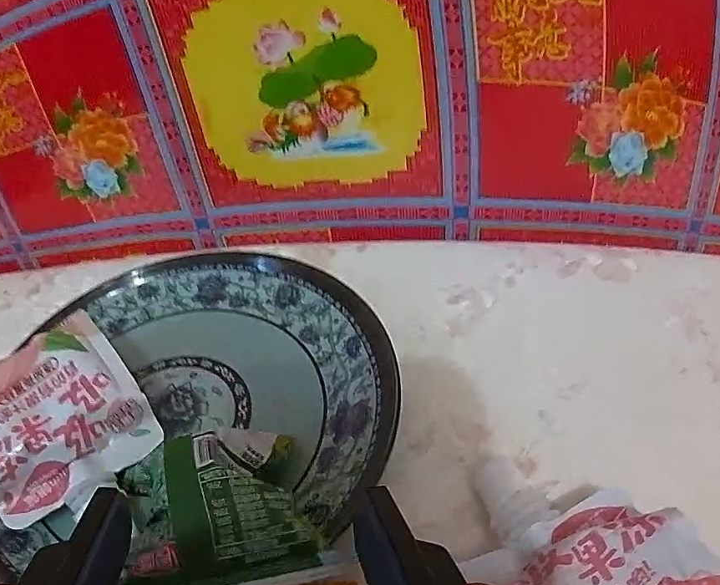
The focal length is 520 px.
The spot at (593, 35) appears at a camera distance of 20.3 centimeters.
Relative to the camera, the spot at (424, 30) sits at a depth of 21.3 centimeters.
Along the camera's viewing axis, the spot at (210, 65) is 22.8 centimeters out.
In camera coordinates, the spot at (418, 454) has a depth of 16.8 centimeters.
